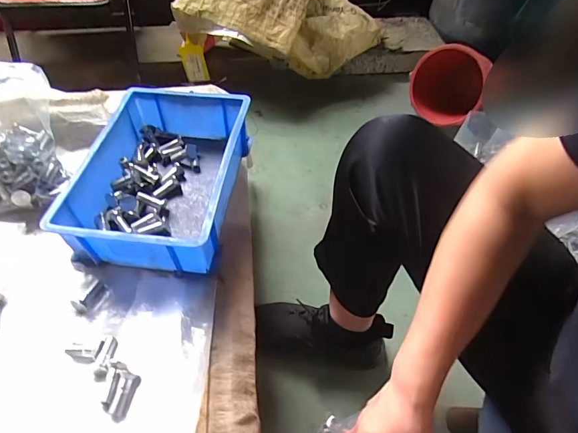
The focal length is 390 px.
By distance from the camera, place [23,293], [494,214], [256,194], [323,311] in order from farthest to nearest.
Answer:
[256,194] → [323,311] → [23,293] → [494,214]

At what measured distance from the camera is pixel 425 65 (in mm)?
1077

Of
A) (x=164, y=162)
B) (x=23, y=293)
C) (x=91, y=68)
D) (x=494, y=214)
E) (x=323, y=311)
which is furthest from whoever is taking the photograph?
(x=91, y=68)

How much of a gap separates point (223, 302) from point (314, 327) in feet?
0.769

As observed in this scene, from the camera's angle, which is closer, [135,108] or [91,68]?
[135,108]

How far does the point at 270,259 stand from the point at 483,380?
45.5cm

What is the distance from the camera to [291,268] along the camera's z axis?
0.809 m

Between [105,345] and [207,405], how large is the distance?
0.373 ft

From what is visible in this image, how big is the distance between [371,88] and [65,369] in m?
1.090

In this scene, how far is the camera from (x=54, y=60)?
3.366 ft

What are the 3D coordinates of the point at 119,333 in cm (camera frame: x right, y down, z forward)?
(-16.7, 11.5, 37.7)

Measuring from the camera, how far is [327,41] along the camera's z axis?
1.053 metres

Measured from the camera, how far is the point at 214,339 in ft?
1.282

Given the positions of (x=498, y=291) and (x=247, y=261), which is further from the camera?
(x=247, y=261)

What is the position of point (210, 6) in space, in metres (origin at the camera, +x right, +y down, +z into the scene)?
(-0.194, -0.517, 0.931)

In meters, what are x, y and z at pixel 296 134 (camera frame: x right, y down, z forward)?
(0.019, -0.220, 1.034)

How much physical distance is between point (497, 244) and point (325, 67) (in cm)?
88.4

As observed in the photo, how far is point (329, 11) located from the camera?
3.532 feet

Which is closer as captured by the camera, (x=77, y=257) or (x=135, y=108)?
(x=77, y=257)

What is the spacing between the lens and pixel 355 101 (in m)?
1.160

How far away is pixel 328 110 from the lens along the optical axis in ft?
3.706

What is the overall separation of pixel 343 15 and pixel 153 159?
82.4cm

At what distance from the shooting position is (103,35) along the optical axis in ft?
3.296
